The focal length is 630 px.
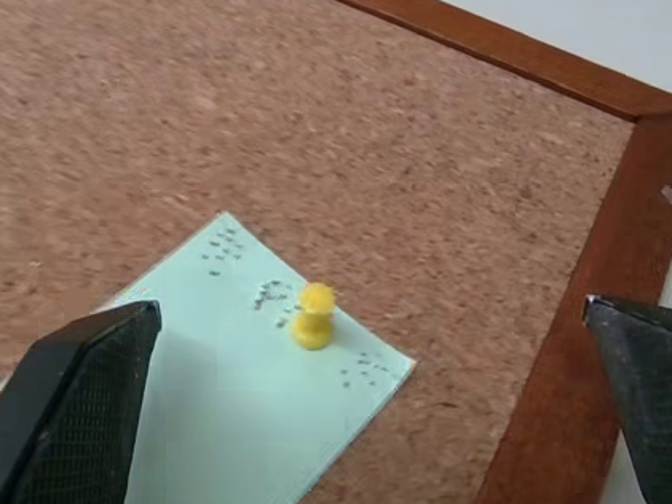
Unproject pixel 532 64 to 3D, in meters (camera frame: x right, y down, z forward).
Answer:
(0.056, -0.054, 0.183)

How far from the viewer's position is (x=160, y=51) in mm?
167

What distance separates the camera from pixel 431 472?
10.6 cm

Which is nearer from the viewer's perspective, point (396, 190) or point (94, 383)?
point (94, 383)

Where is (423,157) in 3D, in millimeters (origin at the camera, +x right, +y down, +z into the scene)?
(21, -23, 154)

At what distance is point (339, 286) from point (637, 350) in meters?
0.06

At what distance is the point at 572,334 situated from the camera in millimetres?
127

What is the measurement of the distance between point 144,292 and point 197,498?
41 mm

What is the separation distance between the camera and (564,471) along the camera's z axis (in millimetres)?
108

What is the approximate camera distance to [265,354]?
0.12 m

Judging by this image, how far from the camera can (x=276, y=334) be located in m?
0.12

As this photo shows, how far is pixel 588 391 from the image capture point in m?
0.12

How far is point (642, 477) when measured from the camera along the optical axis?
0.289 ft

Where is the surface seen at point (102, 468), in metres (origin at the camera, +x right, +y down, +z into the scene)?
(-0.029, 0.027, 0.076)

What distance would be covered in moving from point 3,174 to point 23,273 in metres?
0.03

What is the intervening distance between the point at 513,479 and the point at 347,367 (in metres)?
0.03

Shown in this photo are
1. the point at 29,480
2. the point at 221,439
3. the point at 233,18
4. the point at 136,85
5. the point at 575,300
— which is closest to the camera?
the point at 29,480

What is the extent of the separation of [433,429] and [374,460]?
0.01 meters

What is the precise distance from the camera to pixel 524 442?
0.11 metres

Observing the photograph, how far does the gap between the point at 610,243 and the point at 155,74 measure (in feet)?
0.39

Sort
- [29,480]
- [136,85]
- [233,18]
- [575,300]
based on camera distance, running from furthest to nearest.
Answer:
[233,18] → [136,85] → [575,300] → [29,480]

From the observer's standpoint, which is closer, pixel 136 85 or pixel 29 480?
pixel 29 480

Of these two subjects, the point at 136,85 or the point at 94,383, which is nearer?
the point at 94,383
